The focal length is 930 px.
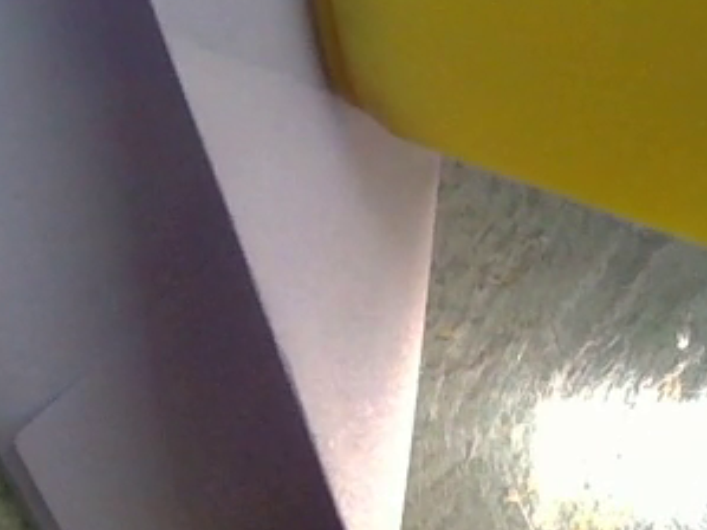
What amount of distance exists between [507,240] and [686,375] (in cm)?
6.2

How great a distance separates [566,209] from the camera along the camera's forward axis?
128 millimetres

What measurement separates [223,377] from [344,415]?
0.012m

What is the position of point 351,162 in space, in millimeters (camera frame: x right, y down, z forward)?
(0, -8, 72)

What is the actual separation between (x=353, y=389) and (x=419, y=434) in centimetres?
3.4

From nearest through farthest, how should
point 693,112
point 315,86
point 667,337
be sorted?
point 693,112 < point 315,86 < point 667,337

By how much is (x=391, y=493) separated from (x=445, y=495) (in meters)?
0.035

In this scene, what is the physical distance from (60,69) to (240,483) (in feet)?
0.127

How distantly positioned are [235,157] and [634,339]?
97 millimetres

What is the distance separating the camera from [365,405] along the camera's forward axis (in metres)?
0.076

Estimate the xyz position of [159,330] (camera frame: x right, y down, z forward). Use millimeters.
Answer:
(-16, 5, 76)

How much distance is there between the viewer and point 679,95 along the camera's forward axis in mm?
48

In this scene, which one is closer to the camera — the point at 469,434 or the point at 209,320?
the point at 209,320

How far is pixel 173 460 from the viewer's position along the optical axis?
0.078 m

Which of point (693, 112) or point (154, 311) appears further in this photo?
point (154, 311)

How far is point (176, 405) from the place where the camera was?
0.256ft

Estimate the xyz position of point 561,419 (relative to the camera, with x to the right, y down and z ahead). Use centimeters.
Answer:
(2.9, 2.2, 13.0)

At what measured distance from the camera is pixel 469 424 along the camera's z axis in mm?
114

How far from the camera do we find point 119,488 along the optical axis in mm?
75

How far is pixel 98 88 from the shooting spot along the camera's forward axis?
0.069 meters

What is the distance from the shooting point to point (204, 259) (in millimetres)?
78

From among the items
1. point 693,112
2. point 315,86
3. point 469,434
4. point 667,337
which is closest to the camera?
point 693,112

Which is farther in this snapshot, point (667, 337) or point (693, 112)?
point (667, 337)
